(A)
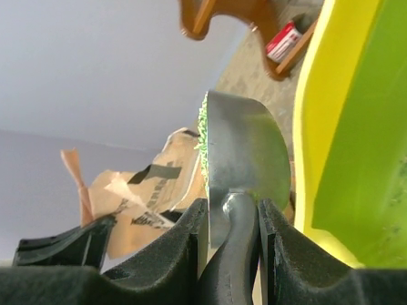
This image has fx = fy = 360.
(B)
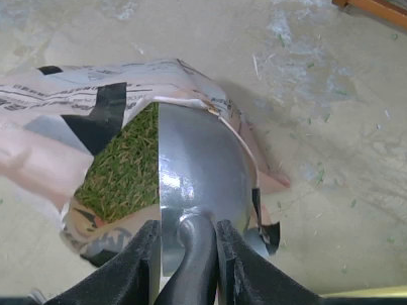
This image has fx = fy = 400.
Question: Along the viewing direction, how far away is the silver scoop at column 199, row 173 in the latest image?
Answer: Seen from the camera, the silver scoop at column 199, row 173 in the latest image lies at a depth of 158 mm.

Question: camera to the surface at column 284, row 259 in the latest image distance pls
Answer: As far as I can tell, the surface at column 284, row 259 in the latest image is 370 mm from the camera.

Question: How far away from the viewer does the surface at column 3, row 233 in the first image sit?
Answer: From where the picture was taken, the surface at column 3, row 233 in the first image is about 871 mm away.

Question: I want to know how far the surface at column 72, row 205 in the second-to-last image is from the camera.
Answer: Along the camera's viewing axis, the surface at column 72, row 205 in the second-to-last image is 960 mm out.

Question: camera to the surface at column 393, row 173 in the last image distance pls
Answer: The distance between the lens and the surface at column 393, row 173 in the last image is 345 mm.

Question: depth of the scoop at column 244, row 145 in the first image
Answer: From the lens, the scoop at column 244, row 145 in the first image is about 161 mm away.

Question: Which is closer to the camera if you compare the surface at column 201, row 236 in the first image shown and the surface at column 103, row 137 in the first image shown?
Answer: Measured from the camera, the closer of the surface at column 201, row 236 in the first image shown and the surface at column 103, row 137 in the first image shown is the surface at column 201, row 236 in the first image shown.

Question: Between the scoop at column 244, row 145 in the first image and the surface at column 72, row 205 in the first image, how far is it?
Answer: The estimated distance from the scoop at column 244, row 145 in the first image to the surface at column 72, row 205 in the first image is 888 mm.

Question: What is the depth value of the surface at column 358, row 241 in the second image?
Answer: The distance from the camera to the surface at column 358, row 241 in the second image is 352 mm.

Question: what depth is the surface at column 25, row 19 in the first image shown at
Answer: From where the picture was taken, the surface at column 25, row 19 in the first image shown is about 716 mm away.

